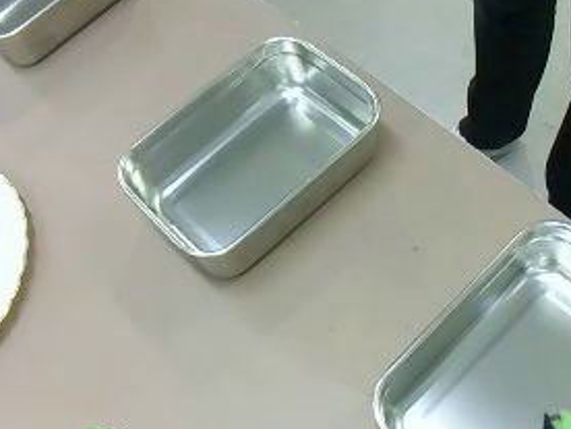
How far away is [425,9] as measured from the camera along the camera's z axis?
1.925m

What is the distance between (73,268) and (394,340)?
26.2 centimetres

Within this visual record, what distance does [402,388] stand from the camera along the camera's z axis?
471 millimetres

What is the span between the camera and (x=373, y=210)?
56.1 cm

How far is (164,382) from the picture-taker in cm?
52.2

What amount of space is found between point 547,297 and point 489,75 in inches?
40.06

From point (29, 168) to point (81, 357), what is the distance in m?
0.196

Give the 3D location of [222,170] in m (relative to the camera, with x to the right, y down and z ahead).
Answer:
(-0.051, -0.035, 0.603)

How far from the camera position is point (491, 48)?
136.1 cm

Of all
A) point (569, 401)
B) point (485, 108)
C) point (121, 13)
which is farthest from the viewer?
point (485, 108)

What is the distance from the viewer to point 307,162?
0.589 metres

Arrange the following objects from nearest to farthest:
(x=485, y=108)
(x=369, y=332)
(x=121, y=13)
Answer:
(x=369, y=332)
(x=121, y=13)
(x=485, y=108)

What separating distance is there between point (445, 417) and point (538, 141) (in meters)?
1.313

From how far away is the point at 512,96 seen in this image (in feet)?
4.806

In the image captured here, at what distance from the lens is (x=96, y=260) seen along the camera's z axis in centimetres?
58.6

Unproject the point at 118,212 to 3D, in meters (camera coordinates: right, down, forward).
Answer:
(-0.137, -0.002, 0.605)

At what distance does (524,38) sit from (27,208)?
3.277 feet

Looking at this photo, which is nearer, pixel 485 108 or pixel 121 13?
pixel 121 13

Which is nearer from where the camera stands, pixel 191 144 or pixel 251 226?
pixel 251 226

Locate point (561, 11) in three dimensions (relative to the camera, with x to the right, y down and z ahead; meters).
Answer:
(0.716, -0.531, 1.804)

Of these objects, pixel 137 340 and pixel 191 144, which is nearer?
pixel 137 340

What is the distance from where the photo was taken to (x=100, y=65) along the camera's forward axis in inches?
27.37

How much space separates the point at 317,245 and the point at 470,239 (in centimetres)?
11.4
